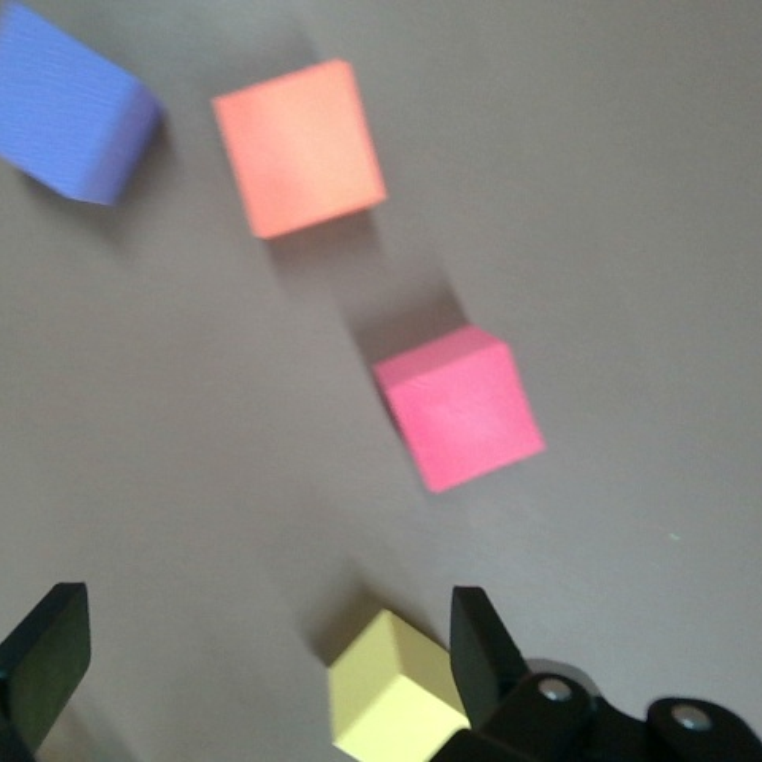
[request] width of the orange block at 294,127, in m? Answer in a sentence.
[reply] The orange block at 294,127 measures 0.062 meters across.
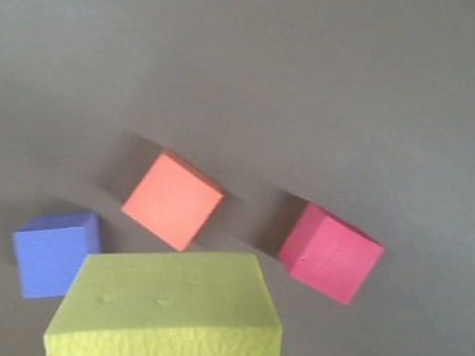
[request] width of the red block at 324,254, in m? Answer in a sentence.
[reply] The red block at 324,254 measures 0.079 meters across.
